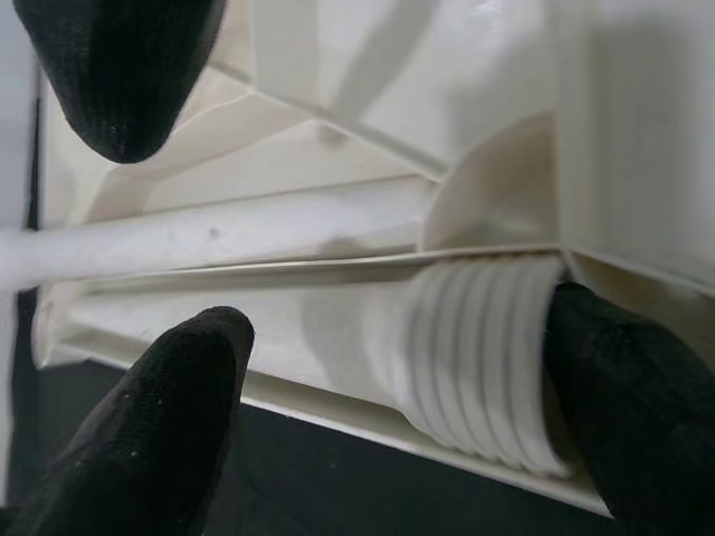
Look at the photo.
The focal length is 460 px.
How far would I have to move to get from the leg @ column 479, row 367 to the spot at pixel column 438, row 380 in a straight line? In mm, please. 10 mm.
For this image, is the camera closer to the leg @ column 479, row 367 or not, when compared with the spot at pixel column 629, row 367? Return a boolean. False
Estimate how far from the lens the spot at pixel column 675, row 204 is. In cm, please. 10 cm.
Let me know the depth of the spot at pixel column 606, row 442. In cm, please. 7 cm.
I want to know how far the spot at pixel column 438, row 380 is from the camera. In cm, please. 9 cm.
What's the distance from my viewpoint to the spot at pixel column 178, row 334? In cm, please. 8 cm.
